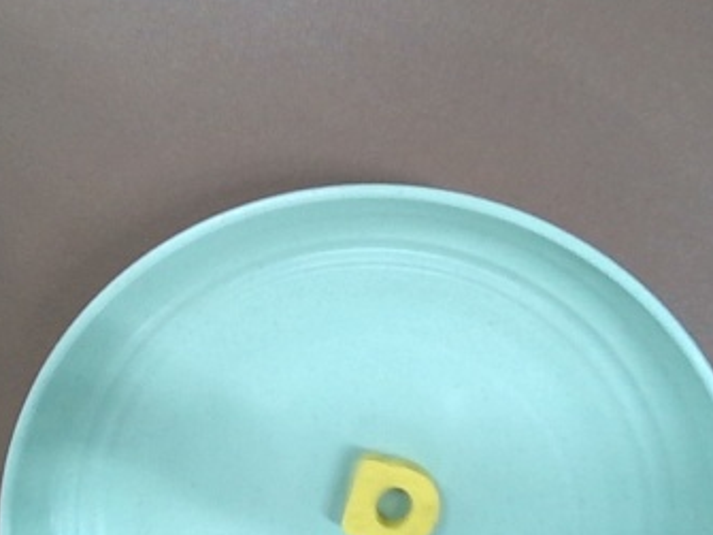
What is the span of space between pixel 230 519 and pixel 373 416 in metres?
0.051

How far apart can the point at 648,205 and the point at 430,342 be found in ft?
0.221

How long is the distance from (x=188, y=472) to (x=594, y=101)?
14.9 centimetres

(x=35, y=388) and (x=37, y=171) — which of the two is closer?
(x=35, y=388)

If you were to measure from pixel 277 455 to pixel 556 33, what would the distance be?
5.28 inches

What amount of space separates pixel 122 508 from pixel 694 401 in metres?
0.157

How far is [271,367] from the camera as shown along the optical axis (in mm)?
225

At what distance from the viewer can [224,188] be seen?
0.746 ft

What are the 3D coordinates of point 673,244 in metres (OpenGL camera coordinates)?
(0.084, 0.006, -0.224)

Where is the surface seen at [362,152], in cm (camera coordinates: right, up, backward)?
(0.1, 3.0, -22.5)

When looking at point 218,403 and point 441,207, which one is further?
point 218,403

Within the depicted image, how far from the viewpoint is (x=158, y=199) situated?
0.228 meters

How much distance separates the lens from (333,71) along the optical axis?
0.224 metres

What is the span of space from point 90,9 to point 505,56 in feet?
0.364

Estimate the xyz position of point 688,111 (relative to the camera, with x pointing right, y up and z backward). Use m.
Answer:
(0.085, 0.040, -0.221)

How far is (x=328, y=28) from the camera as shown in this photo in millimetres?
223

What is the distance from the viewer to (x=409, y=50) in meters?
0.223

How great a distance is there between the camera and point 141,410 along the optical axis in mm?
223

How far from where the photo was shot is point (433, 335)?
0.222 metres

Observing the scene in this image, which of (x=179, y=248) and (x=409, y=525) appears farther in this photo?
(x=409, y=525)

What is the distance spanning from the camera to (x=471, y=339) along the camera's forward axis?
0.726 ft
